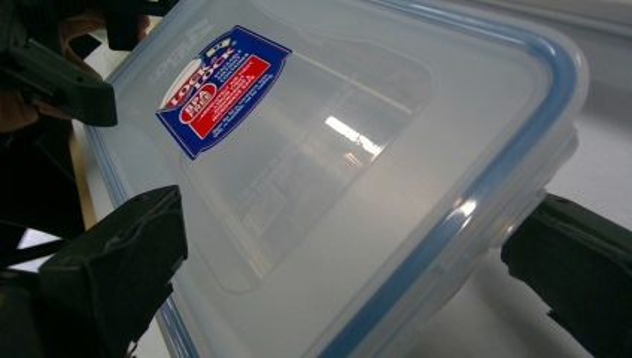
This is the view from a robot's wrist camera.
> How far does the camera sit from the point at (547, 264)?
About 2.9 inches
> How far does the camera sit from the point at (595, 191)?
About 4.6 inches
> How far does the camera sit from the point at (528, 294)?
About 4.4 inches
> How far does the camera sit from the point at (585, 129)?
About 4.9 inches
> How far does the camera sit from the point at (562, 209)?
About 2.8 inches
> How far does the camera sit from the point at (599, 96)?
About 5.0 inches
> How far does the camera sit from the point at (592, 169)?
About 4.7 inches
